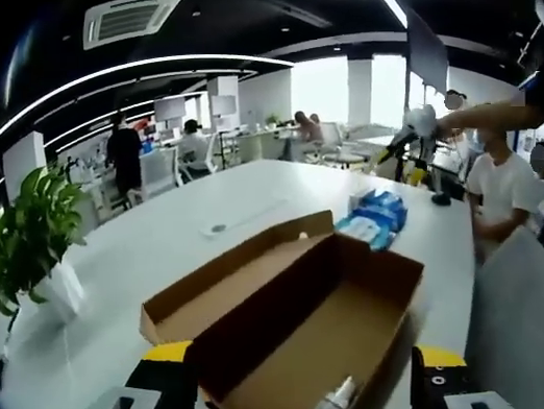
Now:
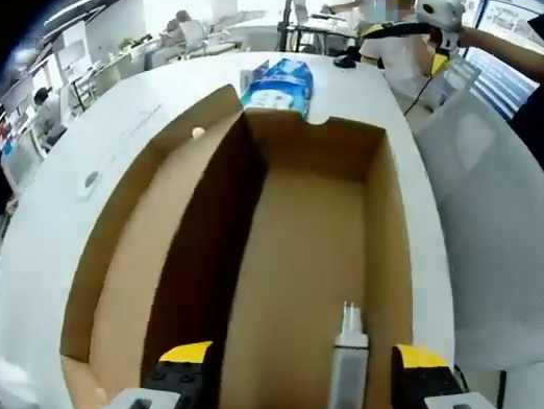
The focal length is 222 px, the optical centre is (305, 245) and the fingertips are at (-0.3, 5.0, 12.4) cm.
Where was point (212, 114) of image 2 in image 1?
[315, 227]
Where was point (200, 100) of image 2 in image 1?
[310, 214]
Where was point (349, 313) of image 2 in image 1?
[345, 384]
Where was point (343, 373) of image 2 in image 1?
out of view
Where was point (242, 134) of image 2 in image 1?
[328, 248]
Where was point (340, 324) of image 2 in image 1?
[336, 388]
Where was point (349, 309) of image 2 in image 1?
[347, 382]
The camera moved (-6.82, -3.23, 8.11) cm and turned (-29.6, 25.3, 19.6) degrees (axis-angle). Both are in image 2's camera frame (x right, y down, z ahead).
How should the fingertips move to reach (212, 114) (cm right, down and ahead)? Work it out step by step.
In image 1: (315, 227)
Lens distortion: too large to triangulate
Depth by eye ≈ 20.6 cm
Right of the camera ≈ -10.8 cm
Down from the camera ≈ -15.1 cm
From the fingertips = (right, down, depth) - fingertips = (-10.8, -15.1, 20.6) - (-0.3, 5.0, 12.4) = (-10.5, -20.1, 8.2) cm
If I closed now, would that point be between the fingertips? no
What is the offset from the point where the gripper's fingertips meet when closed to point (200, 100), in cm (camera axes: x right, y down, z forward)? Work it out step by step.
In image 1: (310, 214)
Lens distortion: too large to triangulate
Depth by eye ≈ 19.5 cm
Right of the camera ≈ -12.2 cm
Down from the camera ≈ -16.8 cm
From the fingertips = (right, down, depth) - fingertips = (-12.2, -16.8, 19.5) - (-0.3, 5.0, 12.4) = (-11.9, -21.8, 7.1) cm
If I closed now, would that point be between the fingertips? no
